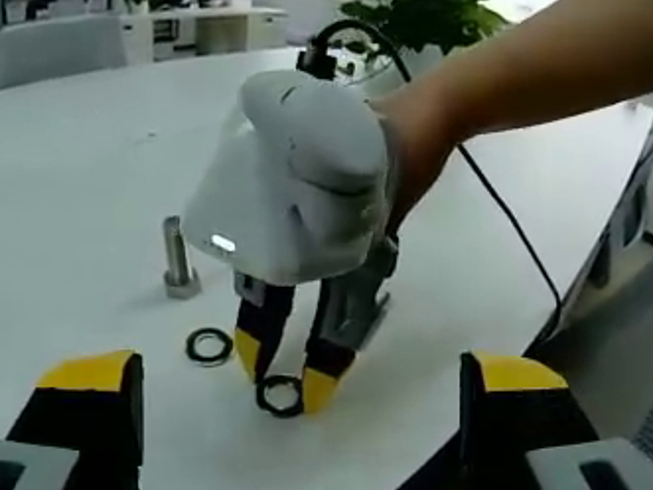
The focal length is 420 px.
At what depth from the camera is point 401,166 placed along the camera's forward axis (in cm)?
19.2

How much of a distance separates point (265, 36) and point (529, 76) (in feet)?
12.529

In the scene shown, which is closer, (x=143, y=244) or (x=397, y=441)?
(x=397, y=441)

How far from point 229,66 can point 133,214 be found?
0.818 metres

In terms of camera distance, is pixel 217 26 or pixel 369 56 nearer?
pixel 369 56

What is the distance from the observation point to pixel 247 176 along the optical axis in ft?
0.450

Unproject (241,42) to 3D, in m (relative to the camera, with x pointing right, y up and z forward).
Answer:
(-0.745, 1.795, 3.358)

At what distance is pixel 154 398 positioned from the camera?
249mm

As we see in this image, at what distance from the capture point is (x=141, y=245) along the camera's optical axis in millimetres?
379

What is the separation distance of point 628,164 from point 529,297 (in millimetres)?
632

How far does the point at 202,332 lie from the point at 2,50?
107.6 centimetres

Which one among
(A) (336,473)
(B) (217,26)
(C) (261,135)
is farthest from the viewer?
(B) (217,26)

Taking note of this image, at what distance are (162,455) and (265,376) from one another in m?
0.091

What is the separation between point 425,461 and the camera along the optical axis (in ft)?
0.768

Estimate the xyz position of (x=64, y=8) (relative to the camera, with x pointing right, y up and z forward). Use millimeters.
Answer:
(-3154, 2740, 3688)

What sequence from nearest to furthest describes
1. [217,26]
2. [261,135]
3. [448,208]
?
[261,135], [448,208], [217,26]

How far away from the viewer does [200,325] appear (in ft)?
1.021

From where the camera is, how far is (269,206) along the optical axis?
136 millimetres

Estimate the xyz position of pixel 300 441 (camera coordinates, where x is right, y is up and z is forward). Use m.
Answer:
(-0.013, -0.124, 0.241)

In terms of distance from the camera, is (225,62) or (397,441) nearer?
(397,441)

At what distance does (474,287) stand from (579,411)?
0.314m

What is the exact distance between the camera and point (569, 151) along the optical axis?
76.2cm

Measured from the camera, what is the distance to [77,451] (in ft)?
0.213
